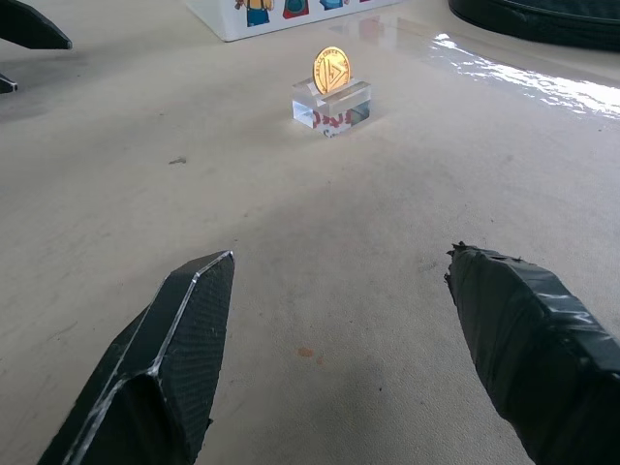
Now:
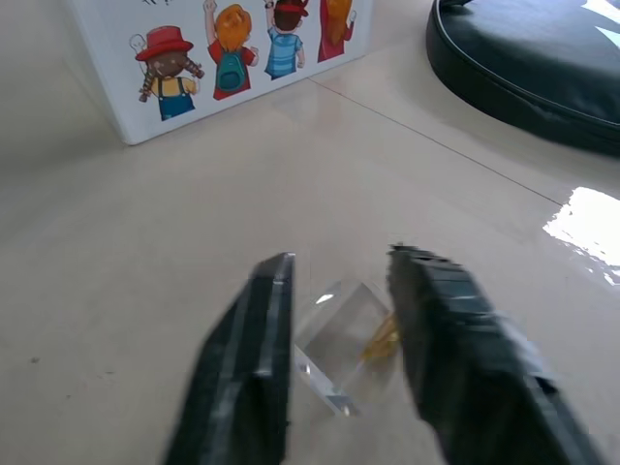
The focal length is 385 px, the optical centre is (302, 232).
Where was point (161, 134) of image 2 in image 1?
[246, 37]
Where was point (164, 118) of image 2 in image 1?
[249, 25]
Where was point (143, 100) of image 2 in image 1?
[237, 7]
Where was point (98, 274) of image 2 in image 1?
[204, 86]
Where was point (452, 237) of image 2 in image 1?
[432, 77]
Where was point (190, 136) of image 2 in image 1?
[265, 38]
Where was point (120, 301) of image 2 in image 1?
[215, 94]
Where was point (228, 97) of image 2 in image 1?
[292, 17]
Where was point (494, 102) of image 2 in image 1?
[489, 17]
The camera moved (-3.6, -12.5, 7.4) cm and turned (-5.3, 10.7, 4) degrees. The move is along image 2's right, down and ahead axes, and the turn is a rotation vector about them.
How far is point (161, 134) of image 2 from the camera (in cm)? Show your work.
Match in image 1: (246, 37)
Lens distortion: small
Corrected for the turn = (246, 37) rotated by (5.3, -10.7, -4) degrees = (148, -14)
Disparity in y = -14 − 134 = -148 px
Pixels from centre = -14 − 232 = -246 px
Depth = (focal length × move down − pixels from centre × move ahead) / disparity = (385 × (-12.5) − (-246) × 7.4) / (-148) = (-4812.5 − (-1820.4)) / (-148) = -2992.1 / (-148) = 20.2 cm
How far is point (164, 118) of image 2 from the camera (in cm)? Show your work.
Match in image 1: (249, 25)
Lens distortion: small
Corrected for the turn = (249, 25) rotated by (5.3, -10.7, -4) degrees = (150, -28)
Disparity in y = -28 − 118 = -146 px
Pixels from centre = -28 − 232 = -260 px
Depth = (focal length × move down − pixels from centre × move ahead) / disparity = (385 × (-12.5) − (-260) × 7.4) / (-146) = (-4812.5 − (-1924)) / (-146) = -2888.5 / (-146) = 19.8 cm
